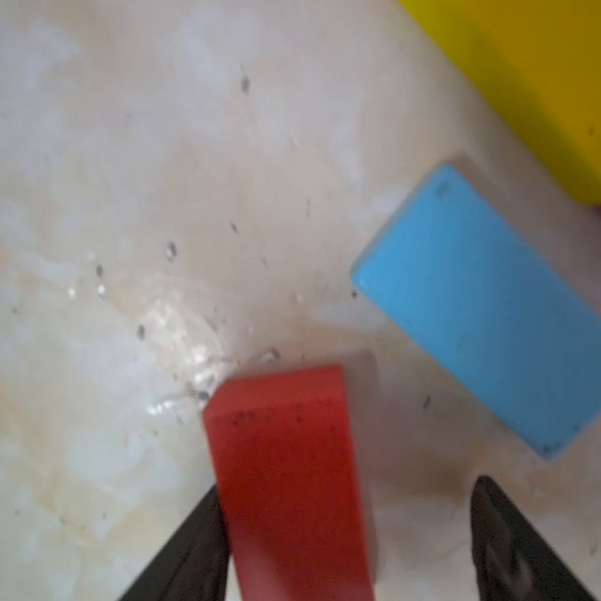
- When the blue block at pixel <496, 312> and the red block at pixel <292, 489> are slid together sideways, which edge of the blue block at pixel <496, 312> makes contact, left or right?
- left
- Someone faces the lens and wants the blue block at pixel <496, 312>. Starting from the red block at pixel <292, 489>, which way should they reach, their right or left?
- left
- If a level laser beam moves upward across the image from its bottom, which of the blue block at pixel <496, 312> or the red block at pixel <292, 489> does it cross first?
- the red block
